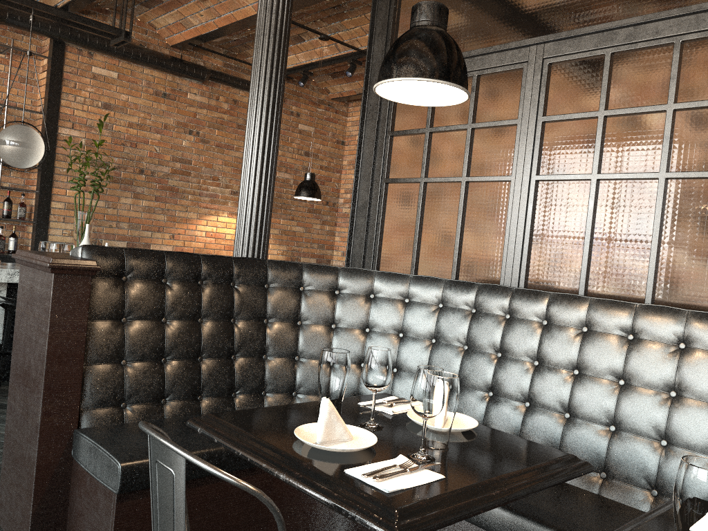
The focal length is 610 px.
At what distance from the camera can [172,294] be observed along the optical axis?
8.89 feet

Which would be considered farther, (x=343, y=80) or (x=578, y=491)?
(x=343, y=80)

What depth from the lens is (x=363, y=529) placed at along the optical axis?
8.22 feet

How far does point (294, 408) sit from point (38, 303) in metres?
1.14

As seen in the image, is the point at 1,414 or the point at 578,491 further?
the point at 1,414

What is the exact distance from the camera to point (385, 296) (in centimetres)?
309

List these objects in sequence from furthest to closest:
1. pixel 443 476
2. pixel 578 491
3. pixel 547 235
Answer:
pixel 547 235 > pixel 578 491 > pixel 443 476

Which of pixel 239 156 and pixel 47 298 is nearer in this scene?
pixel 47 298

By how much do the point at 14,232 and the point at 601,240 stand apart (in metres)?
5.96

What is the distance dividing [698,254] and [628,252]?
29 centimetres

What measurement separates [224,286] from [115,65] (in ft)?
16.5

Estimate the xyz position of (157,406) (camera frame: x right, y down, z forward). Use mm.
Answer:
(-838, 602, 2611)

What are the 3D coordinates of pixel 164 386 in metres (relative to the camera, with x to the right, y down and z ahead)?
(-0.81, 0.52, 2.64)

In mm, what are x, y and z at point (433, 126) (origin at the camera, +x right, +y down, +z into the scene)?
(476, -834, 3689)

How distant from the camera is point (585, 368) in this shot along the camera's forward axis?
240 centimetres

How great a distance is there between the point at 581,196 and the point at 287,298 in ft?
4.99

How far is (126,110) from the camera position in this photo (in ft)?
22.9

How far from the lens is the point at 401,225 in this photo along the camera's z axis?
3.83 metres

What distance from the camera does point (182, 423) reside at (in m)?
2.55

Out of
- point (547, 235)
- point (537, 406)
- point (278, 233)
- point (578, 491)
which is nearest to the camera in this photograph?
point (578, 491)

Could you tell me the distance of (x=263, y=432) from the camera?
5.66 feet

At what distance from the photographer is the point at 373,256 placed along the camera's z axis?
156 inches

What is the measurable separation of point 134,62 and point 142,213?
5.56 feet
